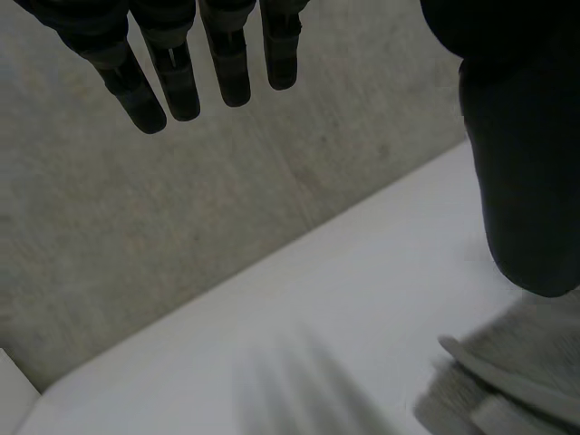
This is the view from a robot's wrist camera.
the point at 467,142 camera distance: 78.8 cm
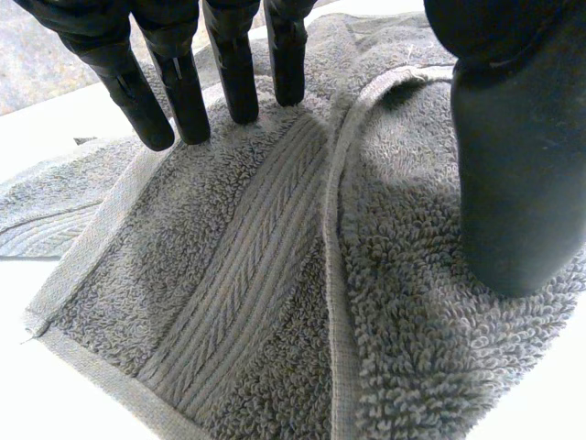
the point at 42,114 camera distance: 56.6 cm
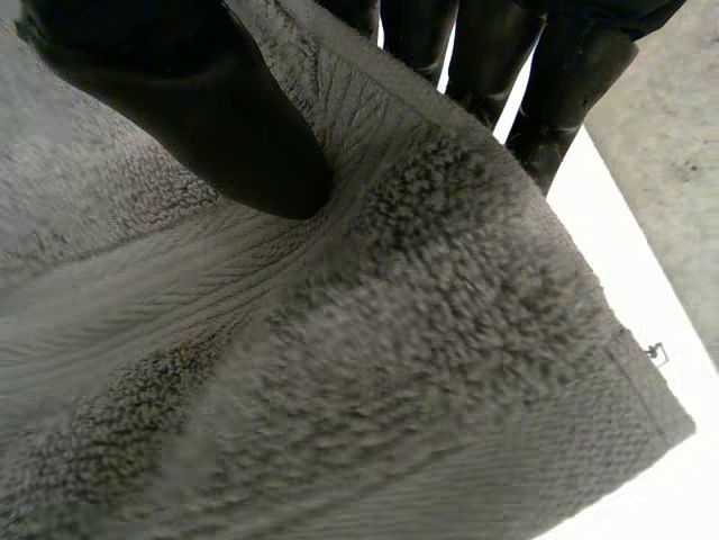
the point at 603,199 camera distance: 52.7 cm
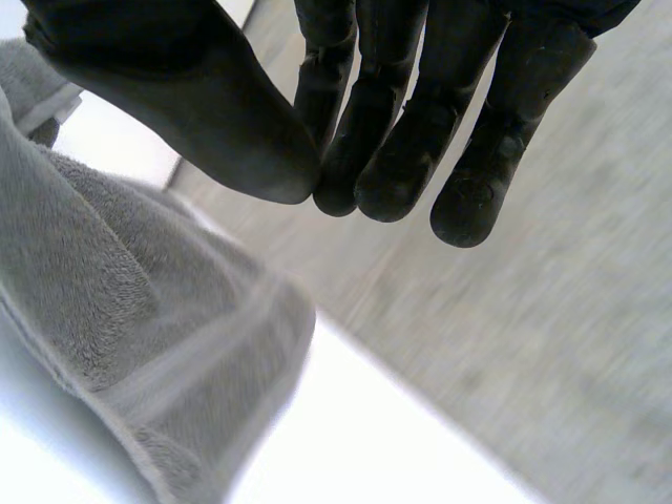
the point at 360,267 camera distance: 69.2 cm
